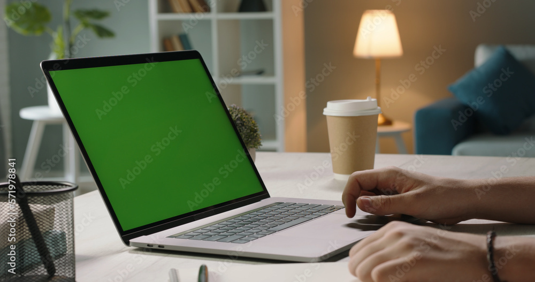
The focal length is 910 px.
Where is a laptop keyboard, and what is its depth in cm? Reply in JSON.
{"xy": [258, 222], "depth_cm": 110.7}
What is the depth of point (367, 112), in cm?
137.4
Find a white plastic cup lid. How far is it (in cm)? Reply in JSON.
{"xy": [352, 107], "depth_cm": 136.8}
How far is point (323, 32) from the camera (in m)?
3.810
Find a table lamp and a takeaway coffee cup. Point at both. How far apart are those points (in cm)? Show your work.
Table lamp: at (377, 45), depth ~ 333.7 cm
Takeaway coffee cup: at (352, 134), depth ~ 137.8 cm
Offset in the image plane ~ 43.8 cm
Depth offset = 333.7 - 137.8 = 195.9 cm
Total distance = sqrt(offset in the image plane**2 + depth offset**2) = sqrt(43.8**2 + 195.9**2) = 200.7 cm
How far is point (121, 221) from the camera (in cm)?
105.8
